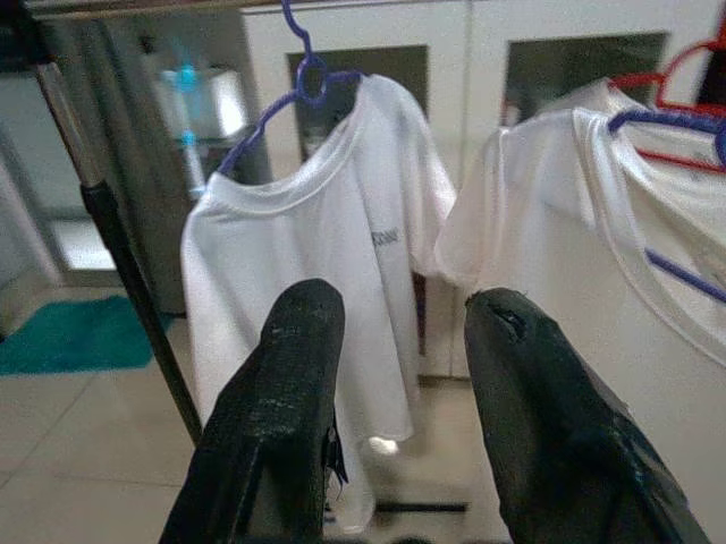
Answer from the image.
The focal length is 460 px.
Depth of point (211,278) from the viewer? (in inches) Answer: 13.9in or so.
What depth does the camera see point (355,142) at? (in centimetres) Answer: About 49.5cm.
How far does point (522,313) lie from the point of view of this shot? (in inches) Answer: 3.3in, roughly.
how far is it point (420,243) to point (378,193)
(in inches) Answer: It's about 4.6in.
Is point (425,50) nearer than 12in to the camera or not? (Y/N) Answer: N
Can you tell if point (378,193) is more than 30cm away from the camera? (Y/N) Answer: Y
